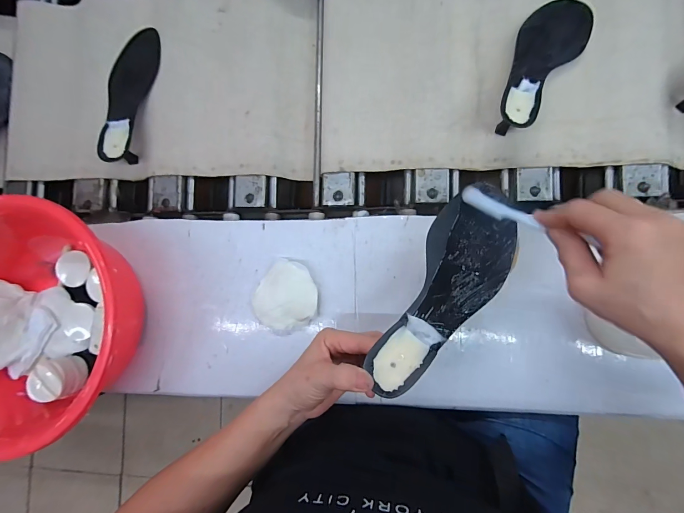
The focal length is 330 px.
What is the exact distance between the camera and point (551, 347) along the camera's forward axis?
385 mm

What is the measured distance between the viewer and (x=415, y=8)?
18.41 inches

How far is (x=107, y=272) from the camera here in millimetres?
352

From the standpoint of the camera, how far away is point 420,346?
298mm

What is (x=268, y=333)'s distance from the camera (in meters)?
0.428

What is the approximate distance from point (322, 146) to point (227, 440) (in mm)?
388

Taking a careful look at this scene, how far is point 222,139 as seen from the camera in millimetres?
489

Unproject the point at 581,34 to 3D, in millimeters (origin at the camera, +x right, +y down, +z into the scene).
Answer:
(322, -299, 442)

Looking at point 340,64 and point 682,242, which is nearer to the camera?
point 682,242

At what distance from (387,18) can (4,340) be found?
26.98 inches

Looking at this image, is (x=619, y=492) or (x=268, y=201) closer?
(x=268, y=201)

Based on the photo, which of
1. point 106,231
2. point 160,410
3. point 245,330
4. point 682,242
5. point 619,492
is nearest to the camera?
point 682,242

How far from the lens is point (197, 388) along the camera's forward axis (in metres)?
0.439

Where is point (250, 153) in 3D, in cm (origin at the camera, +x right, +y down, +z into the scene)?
(-13.7, -15.3, 48.8)

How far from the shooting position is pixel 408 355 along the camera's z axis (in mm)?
293

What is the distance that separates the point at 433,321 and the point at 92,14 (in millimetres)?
705

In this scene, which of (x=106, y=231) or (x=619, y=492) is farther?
(x=619, y=492)

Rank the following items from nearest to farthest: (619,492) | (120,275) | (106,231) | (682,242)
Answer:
(682,242), (120,275), (106,231), (619,492)

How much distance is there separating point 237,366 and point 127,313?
0.482 ft

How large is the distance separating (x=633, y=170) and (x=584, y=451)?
120.6 centimetres

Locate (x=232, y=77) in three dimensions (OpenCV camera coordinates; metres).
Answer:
(-0.164, -0.270, 0.495)

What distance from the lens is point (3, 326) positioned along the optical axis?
0.435 meters

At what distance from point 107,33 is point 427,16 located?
0.495 m
